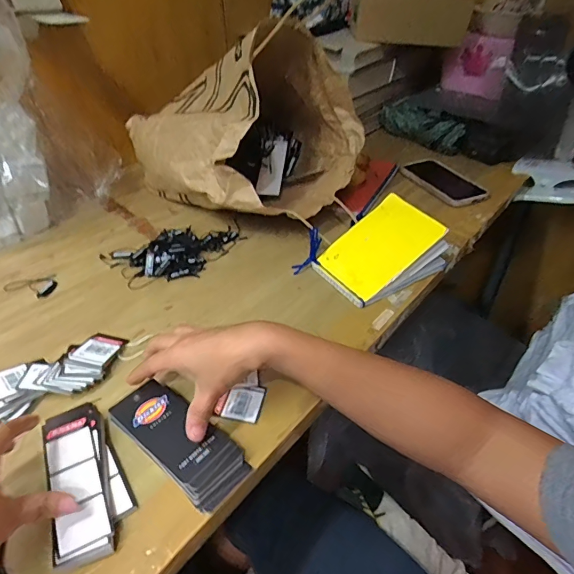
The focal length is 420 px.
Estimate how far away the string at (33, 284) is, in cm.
51.7
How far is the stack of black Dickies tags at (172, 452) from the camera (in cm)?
36.1
